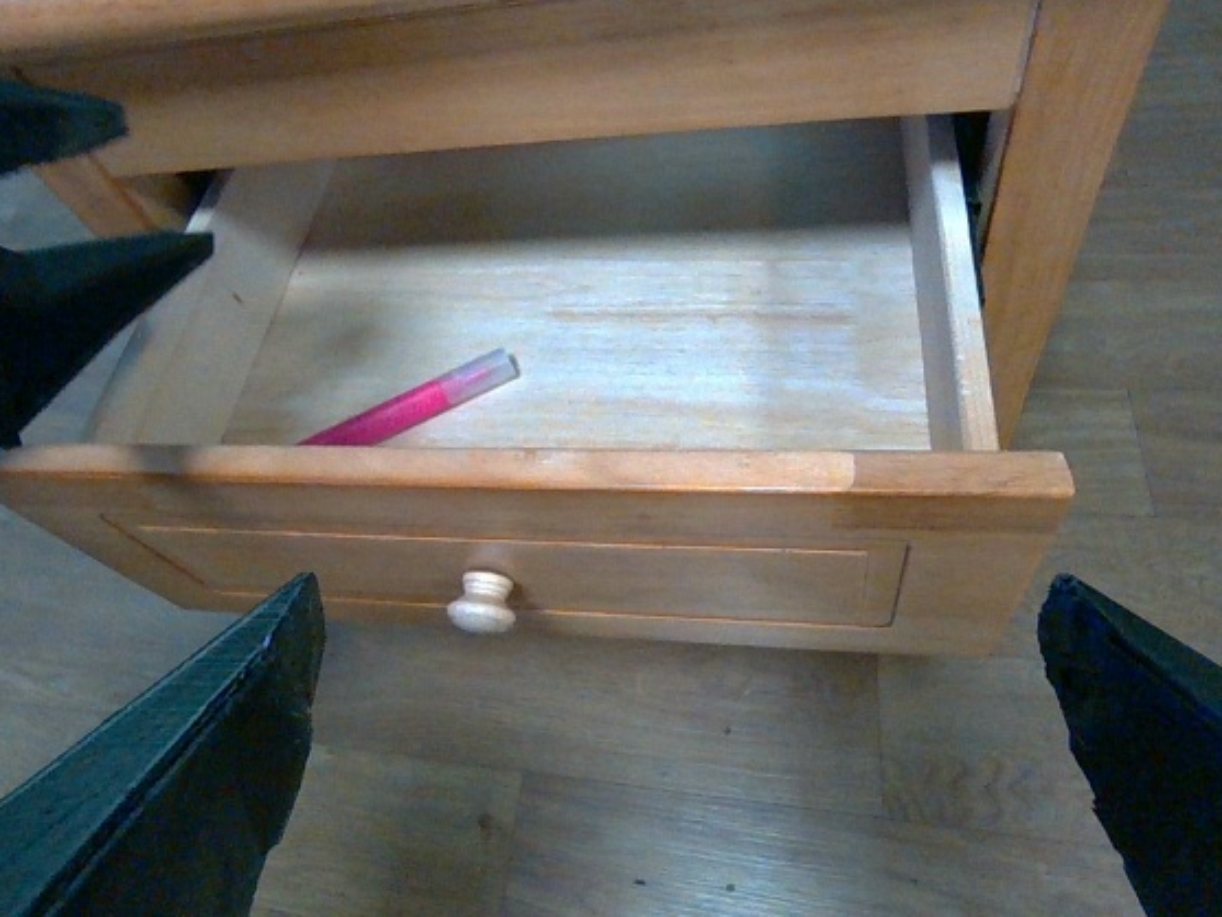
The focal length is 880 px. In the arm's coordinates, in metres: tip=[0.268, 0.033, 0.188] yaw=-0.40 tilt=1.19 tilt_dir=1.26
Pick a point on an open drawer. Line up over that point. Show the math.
Open drawer: pixel (549, 470)
Going straight down, the gripper lands: below the picture
Error right in the picture ≈ -0.048 m
Error up in the picture ≈ 0.098 m
Picture right, in the arm's axes = (cos(yaw), sin(yaw)) = (cos(-0.40), sin(-0.40)) = (0.921, -0.389)
Picture up, in the arm's axes = (-sin(yaw), cos(yaw)) = (0.389, 0.921)
Move = error right × picture right + error up × picture up = -0.048 × (0.921, -0.389) + 0.098 × (0.389, 0.921) = (-0.006, 0.109) m
New position = tip + move = (0.268, 0.033) + (-0.006, 0.109) = (0.262, 0.142) m
Length of the move = √((-0.006)² + 0.109²) = 0.109 m
Lined up before moving (within 0.02 m)? 0.109 ≥ 0.02, so no
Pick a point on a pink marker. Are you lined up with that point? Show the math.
Pink marker: pixel (415, 404)
Going straight down, the gripper lands: below the picture
Error right in the picture ≈ -0.141 m
Error up in the picture ≈ 0.205 m
Picture right, in the arm's axes = (cos(yaw), sin(yaw)) = (cos(-0.40), sin(-0.40)) = (0.921, -0.389)
Picture up, in the arm's axes = (-sin(yaw), cos(yaw)) = (0.389, 0.921)
Move = error right × picture right + error up × picture up = -0.141 × (0.921, -0.389) + 0.205 × (0.389, 0.921) = (-0.050, 0.244) m
New position = tip + move = (0.268, 0.033) + (-0.050, 0.244) = (0.218, 0.277) m
Length of the move = √((-0.050)² + 0.244²) = 0.249 m
Lined up (within 0.02 m)? 0.249 ≥ 0.02, so no
